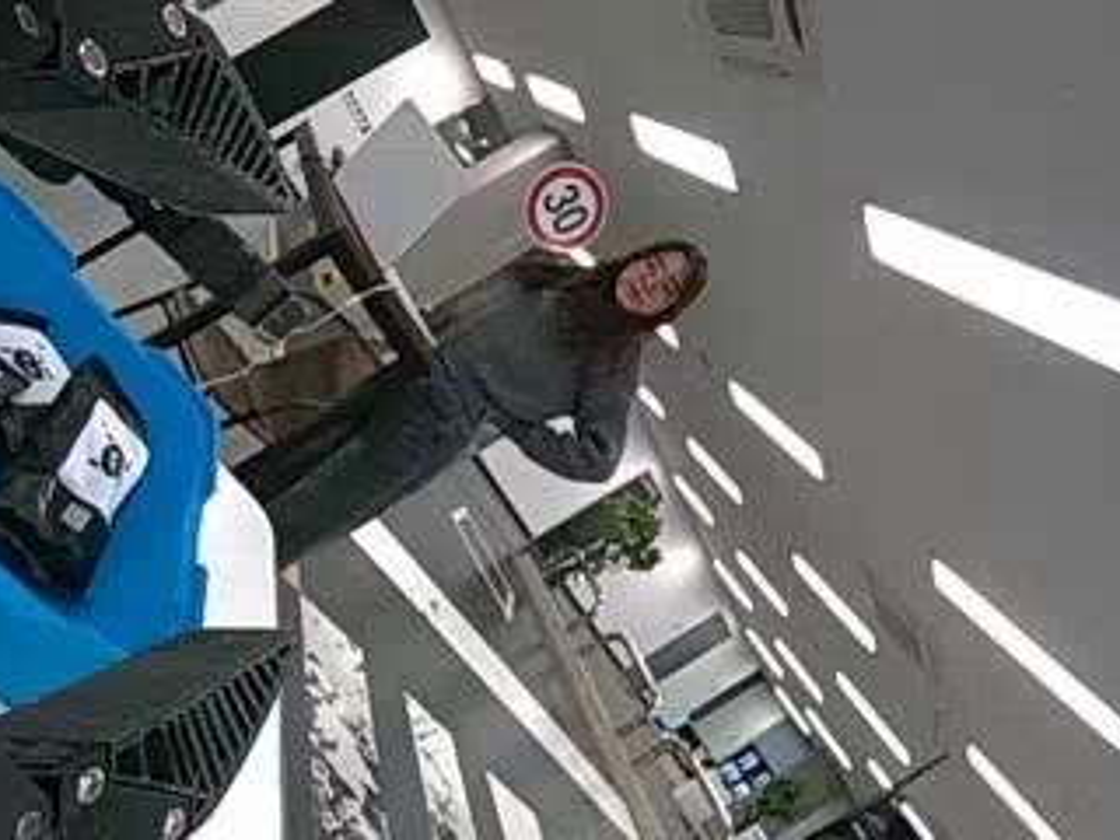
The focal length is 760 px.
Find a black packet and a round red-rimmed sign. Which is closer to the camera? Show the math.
Black packet: pixel (57, 498), depth ~ 43.2 cm
Round red-rimmed sign: pixel (568, 204), depth ~ 395.3 cm
Comparison: 43.2 < 395.3
Closer: black packet
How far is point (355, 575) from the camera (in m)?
3.511
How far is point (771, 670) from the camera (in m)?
7.146
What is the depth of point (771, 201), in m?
3.845
